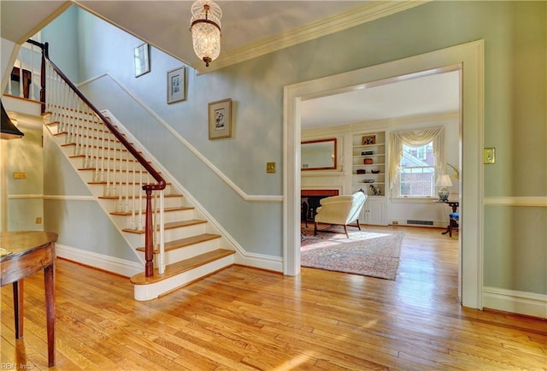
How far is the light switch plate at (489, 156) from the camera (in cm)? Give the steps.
Opposite edges: (489, 147), (489, 164)
True size: about 13.2 cm
Apparent size = 164 - 147 = 17 px
Focal length: about 240 px
Distance from the camera = focal length * true size / apparent size = 240 * 13.2 / 17 = 186.4 cm
